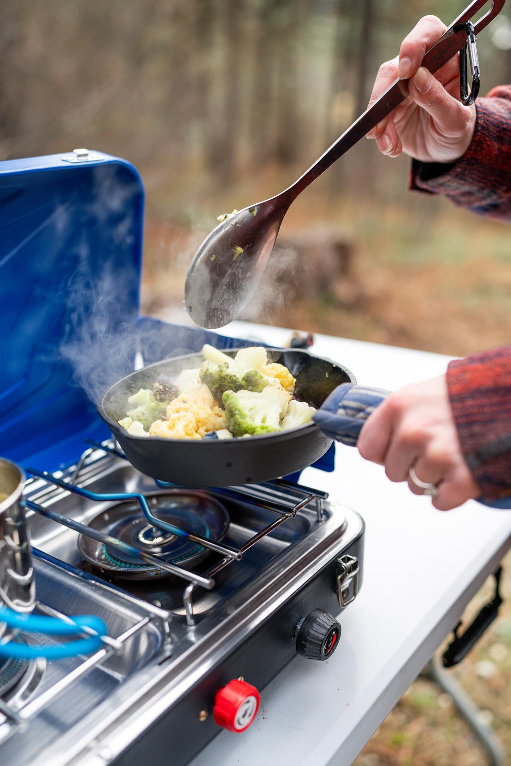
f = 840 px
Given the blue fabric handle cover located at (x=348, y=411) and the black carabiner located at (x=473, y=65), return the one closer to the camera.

the blue fabric handle cover

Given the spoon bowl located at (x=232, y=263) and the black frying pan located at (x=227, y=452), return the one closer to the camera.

the black frying pan

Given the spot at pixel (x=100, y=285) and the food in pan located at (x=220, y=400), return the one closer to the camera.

the food in pan located at (x=220, y=400)

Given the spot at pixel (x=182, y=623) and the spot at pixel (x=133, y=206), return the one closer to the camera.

the spot at pixel (x=182, y=623)

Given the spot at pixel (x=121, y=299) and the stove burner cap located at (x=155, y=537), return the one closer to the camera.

the stove burner cap located at (x=155, y=537)

